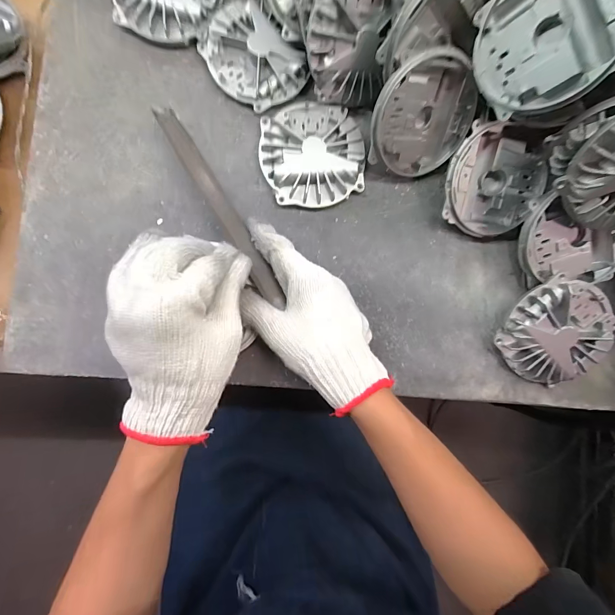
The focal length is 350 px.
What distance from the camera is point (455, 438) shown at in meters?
1.51

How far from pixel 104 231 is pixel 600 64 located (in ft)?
1.46

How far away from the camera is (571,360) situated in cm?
35.3

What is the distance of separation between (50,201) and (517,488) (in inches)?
66.88

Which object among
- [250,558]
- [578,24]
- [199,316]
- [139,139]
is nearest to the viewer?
[199,316]

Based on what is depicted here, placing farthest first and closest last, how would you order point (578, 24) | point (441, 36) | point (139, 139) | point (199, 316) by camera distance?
point (139, 139) → point (441, 36) → point (578, 24) → point (199, 316)

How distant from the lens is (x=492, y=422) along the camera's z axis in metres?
1.41

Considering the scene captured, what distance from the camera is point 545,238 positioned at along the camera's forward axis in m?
0.34

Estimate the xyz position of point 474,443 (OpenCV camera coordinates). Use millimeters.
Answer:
(707, 577, 1469)

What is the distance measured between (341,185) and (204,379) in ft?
0.77

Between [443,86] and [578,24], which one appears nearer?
[578,24]

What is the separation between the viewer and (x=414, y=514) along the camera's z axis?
0.995 ft

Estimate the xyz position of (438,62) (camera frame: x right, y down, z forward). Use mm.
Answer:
(117, -220, 310)

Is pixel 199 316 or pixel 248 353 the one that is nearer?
pixel 199 316

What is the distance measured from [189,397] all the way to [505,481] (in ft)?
5.20

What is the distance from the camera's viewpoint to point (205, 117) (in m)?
0.36

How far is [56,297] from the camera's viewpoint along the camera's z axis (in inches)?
12.99

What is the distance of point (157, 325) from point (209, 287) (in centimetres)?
4.6

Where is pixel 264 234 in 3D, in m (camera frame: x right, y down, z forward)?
(-0.040, -0.066, 0.317)

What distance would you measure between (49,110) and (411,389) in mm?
466

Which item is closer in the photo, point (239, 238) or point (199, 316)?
point (199, 316)

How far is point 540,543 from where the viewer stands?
132.0 cm

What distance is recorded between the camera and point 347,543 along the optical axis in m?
0.41
